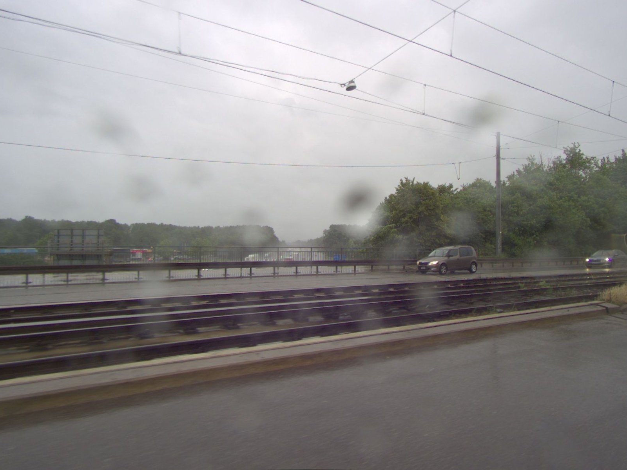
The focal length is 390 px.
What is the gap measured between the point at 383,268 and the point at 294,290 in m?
13.4

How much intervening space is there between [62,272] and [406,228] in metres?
27.4

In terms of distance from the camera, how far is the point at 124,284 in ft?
44.8

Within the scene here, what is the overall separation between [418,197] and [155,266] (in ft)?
92.5

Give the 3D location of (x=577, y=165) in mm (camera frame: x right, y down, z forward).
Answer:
(42265, -10720, 61864)

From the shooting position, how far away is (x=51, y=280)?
1476 cm

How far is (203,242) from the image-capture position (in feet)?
71.6

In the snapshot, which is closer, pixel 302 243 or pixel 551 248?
pixel 302 243

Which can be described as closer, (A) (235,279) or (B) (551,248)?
(A) (235,279)

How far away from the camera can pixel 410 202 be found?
35526 mm

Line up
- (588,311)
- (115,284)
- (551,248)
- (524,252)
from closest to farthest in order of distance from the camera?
(588,311) → (115,284) → (524,252) → (551,248)

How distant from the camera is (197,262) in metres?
18.1

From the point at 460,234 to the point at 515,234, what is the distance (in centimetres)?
610

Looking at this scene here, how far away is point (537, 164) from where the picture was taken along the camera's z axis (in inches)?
2321

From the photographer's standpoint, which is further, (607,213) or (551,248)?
(607,213)

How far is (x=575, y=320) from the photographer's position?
761 cm

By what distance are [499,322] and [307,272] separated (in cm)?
1424

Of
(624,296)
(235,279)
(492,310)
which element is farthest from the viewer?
(235,279)

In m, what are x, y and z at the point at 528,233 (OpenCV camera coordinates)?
(22.32, -0.17, 40.12)

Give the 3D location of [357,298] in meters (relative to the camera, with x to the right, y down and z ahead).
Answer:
(1.05, 1.45, 9.15)

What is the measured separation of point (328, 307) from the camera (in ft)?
25.7

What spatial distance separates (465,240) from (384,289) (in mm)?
30538

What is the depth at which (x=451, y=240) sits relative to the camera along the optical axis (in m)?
38.2
